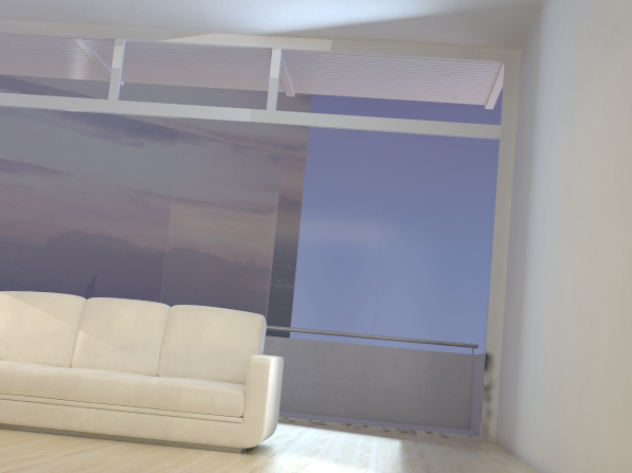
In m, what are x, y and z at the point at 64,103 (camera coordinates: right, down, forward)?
(-2.43, -1.29, 9.01)

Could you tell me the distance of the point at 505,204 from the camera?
8575 millimetres

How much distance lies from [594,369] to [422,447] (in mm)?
2635

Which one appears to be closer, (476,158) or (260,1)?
(260,1)

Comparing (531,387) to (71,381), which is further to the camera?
(531,387)

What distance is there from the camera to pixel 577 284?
525 cm

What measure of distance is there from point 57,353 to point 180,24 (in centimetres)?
395

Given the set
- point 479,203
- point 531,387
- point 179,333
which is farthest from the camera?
point 479,203

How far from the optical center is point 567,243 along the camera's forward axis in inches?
221

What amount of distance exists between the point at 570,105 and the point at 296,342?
3640mm

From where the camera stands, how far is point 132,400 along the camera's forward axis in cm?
542

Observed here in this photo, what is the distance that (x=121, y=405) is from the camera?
5.43 m

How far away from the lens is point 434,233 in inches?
339

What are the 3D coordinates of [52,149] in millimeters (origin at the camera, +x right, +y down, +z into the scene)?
(-3868, -1273, 13696)

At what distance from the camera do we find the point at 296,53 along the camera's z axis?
29.9 feet

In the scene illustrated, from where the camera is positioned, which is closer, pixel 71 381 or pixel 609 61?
pixel 609 61

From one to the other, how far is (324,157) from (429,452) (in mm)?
3203

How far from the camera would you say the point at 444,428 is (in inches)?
330

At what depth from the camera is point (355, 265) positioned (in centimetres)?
863

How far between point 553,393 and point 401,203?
3.29 m

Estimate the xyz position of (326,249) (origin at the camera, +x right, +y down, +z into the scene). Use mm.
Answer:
(97, 118, 8671)

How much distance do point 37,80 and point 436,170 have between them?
7.74m

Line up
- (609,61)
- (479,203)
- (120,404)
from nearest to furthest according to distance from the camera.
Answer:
(609,61) → (120,404) → (479,203)
